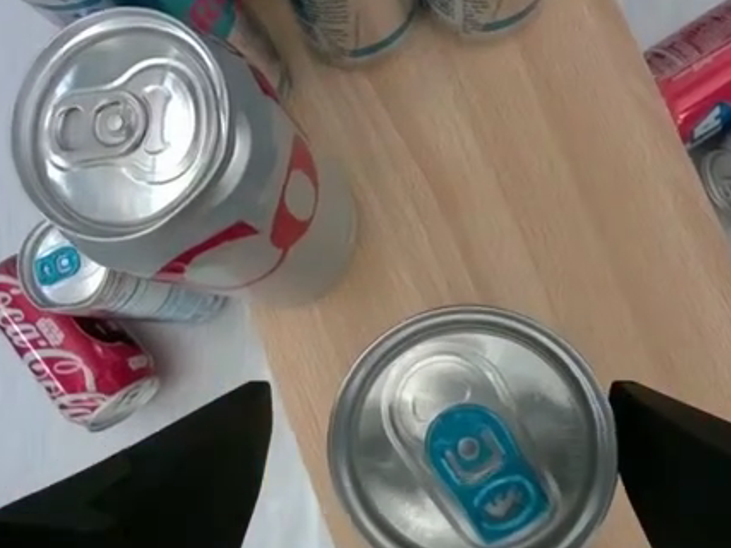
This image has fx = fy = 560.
Which image half, left or right, should the arm drop a lid in so it is on the other side from the red cola can located at 62,343? right
If the next step is grabbing the small blue-tabbed can located at 88,286, which way, right or left in the camera image, should the gripper head? left
